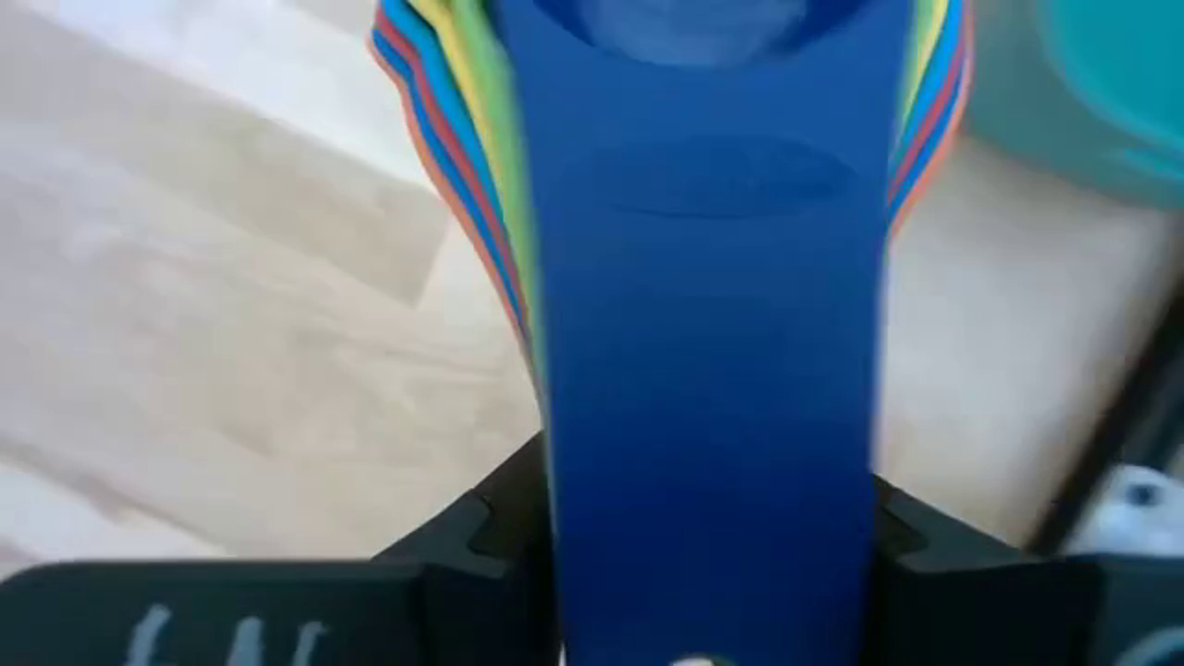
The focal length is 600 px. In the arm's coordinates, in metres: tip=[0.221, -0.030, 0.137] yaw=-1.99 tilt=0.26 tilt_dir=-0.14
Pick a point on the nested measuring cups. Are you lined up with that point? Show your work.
Nested measuring cups: at (703, 241)
Going straight down, the gripper lands at: (652, 439)
Gap right in the picture ≈ 0.004 m
Gap up in the picture ≈ 0.033 m
Picture right, in the arm's axes = (cos(yaw), sin(yaw)) = (cos(-1.99), sin(-1.99)) = (-0.407, -0.913)
Picture up, in the arm's axes = (-sin(yaw), cos(yaw)) = (0.913, -0.407)
Move = gap right × picture right + gap up × picture up = 0.004 × (-0.407, -0.913) + 0.033 × (0.913, -0.407) = (0.029, -0.017) m
Goal = tip + move = (0.221, -0.030) + (0.029, -0.017) = (0.250, -0.047) m
Length of the move = √(0.029² + (-0.017)²) = 0.034 m
Lined up (within 0.02 m)? 0.034 ≥ 0.02, so no
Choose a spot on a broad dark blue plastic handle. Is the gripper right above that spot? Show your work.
Broad dark blue plastic handle: at (703, 295)
Going straight down, the gripper lands at: (652, 439)
Gap right in the picture ≈ 0.004 m
Gap up in the picture ≈ 0.028 m
Picture right, in the arm's axes = (cos(yaw), sin(yaw)) = (cos(-1.99), sin(-1.99)) = (-0.407, -0.913)
Picture up, in the arm's axes = (-sin(yaw), cos(yaw)) = (0.913, -0.407)
Move = gap right × picture right + gap up × picture up = 0.004 × (-0.407, -0.913) + 0.028 × (0.913, -0.407) = (0.024, -0.015) m
Goal = tip + move = (0.221, -0.030) + (0.024, -0.015) = (0.245, -0.045) m
Length of the move = √(0.024² + (-0.015)²) = 0.028 m
Lined up (within 0.02 m)? 0.028 ≥ 0.02, so no
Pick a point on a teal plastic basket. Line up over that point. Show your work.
Teal plastic basket: at (1094, 93)
Going straight down, the gripper lands at: (652, 439)
Gap right in the picture ≈ 0.124 m
Gap up in the picture ≈ 0.080 m
Picture right, in the arm's axes = (cos(yaw), sin(yaw)) = (cos(-1.99), sin(-1.99)) = (-0.407, -0.913)
Picture up, in the arm's axes = (-sin(yaw), cos(yaw)) = (0.913, -0.407)
Move = gap right × picture right + gap up × picture up = 0.124 × (-0.407, -0.913) + 0.080 × (0.913, -0.407) = (0.023, -0.146) m
Goal = tip + move = (0.221, -0.030) + (0.023, -0.146) = (0.244, -0.176) m
Length of the move = √(0.023² + (-0.146)²) = 0.148 m
Already lined up (within 0.02 m)? 0.148 ≥ 0.02, so no
